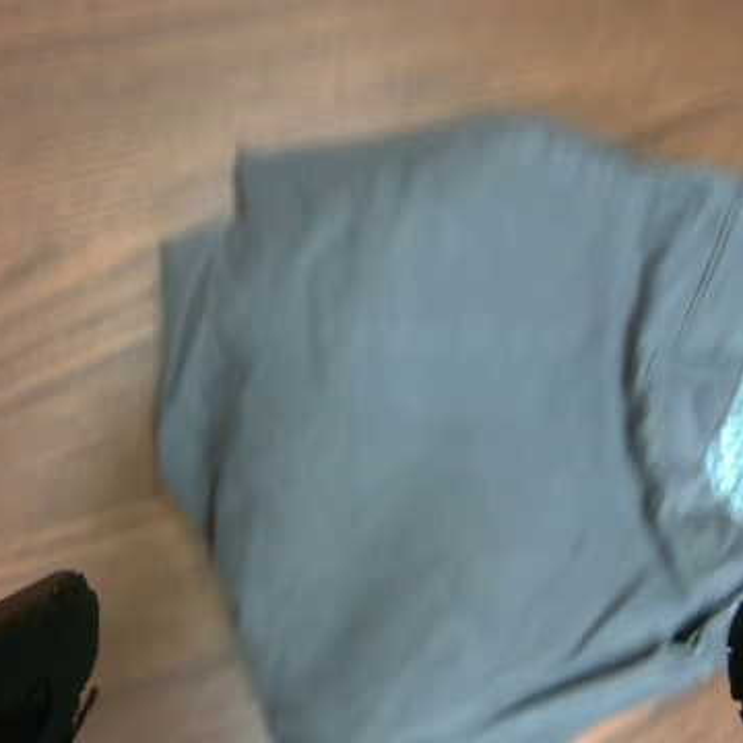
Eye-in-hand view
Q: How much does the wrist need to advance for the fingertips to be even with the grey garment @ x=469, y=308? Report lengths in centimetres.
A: about 18.8 cm
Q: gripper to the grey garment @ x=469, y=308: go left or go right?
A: right
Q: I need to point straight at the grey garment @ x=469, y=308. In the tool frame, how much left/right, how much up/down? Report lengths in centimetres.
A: 2.1 cm right; 2.5 cm down
